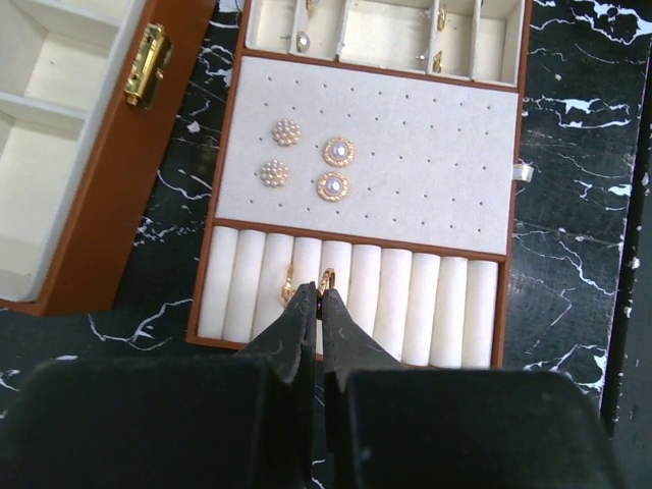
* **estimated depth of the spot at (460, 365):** 20 centimeters
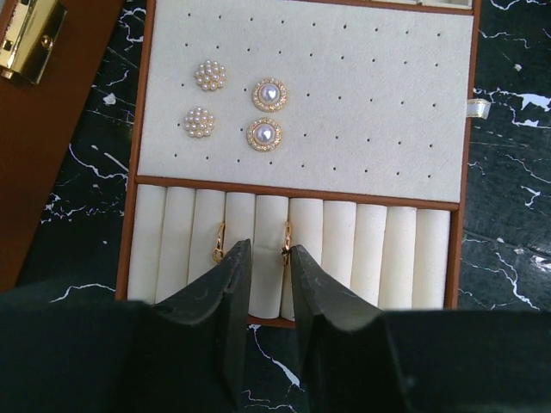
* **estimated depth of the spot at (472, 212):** 18 centimeters
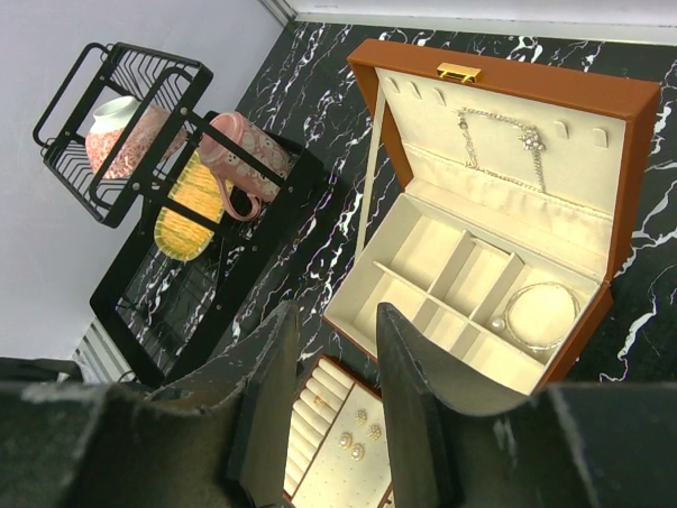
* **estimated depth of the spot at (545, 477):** 3 centimeters
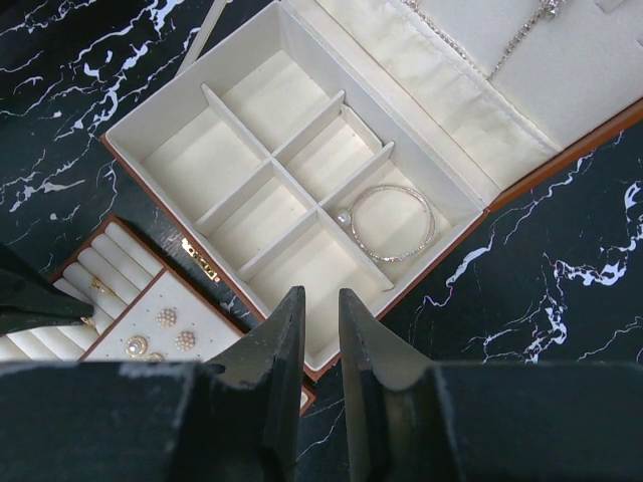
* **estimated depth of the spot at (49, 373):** 3 centimeters
